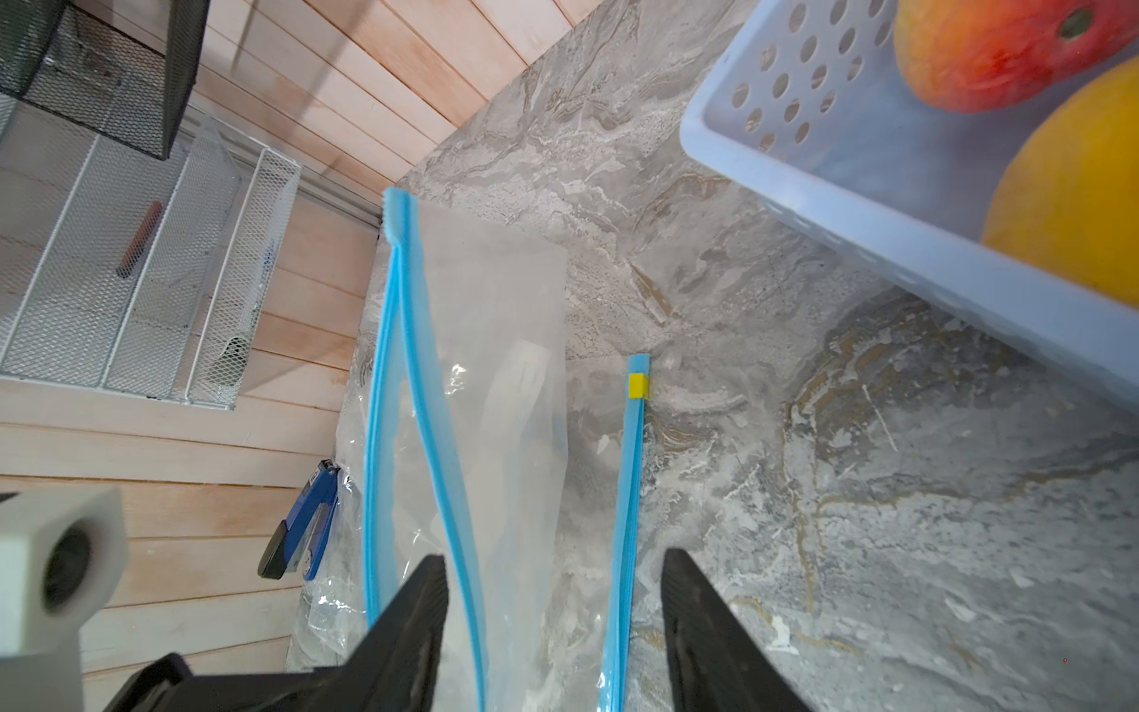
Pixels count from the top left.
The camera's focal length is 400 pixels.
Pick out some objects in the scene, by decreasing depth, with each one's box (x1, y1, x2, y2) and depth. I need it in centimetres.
- blue stapler: [257, 459, 340, 581]; 50.2 cm
- metal mesh basket: [0, 106, 300, 408]; 47.9 cm
- blue plastic strip: [598, 354, 650, 712]; 21.4 cm
- light blue plastic basket: [680, 0, 1139, 410]; 18.3 cm

